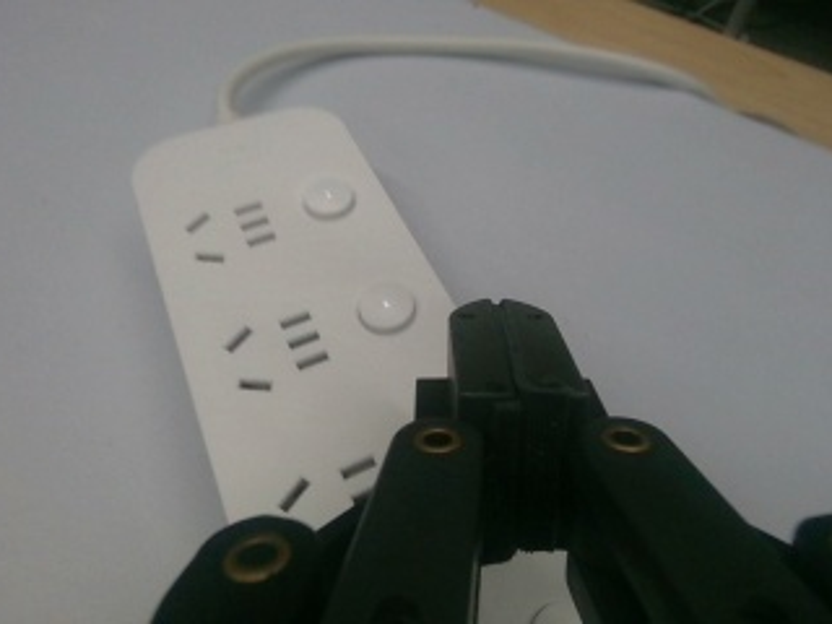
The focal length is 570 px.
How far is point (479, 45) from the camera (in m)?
0.267
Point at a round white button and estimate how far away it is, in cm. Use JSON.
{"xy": [386, 305], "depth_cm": 14.5}
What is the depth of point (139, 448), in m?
0.153
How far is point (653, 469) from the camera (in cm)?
6.5
